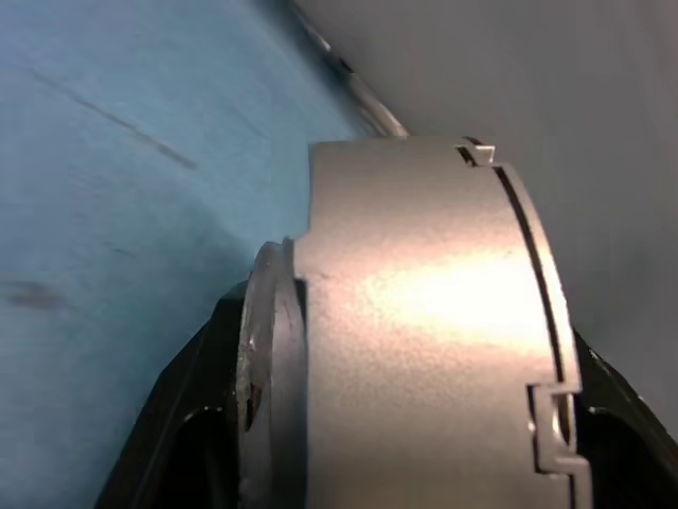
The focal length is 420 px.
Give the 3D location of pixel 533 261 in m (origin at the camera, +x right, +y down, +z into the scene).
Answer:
(0.031, 0.001, 0.066)

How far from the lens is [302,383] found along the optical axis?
0.202 ft

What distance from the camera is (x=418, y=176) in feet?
0.240

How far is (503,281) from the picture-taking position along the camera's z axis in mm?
63

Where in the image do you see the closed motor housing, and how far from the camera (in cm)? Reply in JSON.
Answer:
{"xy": [425, 339], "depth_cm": 6.1}

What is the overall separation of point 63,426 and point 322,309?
0.072 metres

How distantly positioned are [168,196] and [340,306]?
4.44 inches

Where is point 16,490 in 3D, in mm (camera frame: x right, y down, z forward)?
(-63, 45, 81)

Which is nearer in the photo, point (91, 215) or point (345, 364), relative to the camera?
point (345, 364)

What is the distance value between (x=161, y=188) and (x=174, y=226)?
16 mm

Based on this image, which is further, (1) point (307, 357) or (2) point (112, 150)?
(2) point (112, 150)

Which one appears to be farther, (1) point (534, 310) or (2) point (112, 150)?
(2) point (112, 150)

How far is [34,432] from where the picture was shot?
88 mm

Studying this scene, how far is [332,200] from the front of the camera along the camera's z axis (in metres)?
0.071

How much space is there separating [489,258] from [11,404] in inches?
3.97

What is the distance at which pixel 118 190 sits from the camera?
139mm

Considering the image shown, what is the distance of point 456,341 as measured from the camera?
60mm

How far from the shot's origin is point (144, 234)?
0.138 meters
